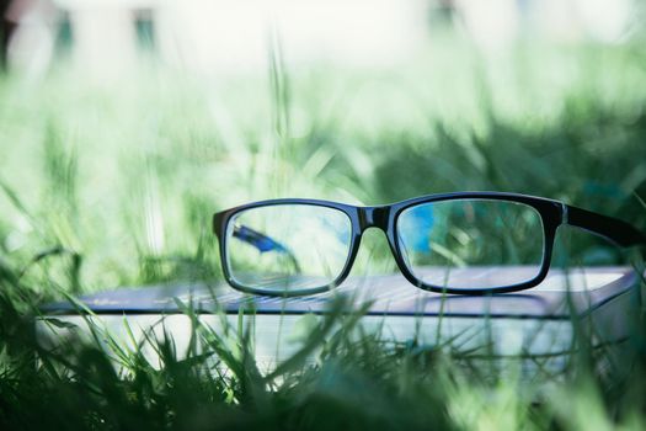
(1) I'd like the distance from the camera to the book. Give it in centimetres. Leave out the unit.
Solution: 43.7
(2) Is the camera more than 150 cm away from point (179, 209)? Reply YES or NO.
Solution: NO
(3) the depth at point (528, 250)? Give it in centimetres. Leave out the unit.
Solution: 57.0
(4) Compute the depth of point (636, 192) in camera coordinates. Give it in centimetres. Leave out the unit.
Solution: 62.9
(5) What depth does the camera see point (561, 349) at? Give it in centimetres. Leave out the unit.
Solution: 40.5
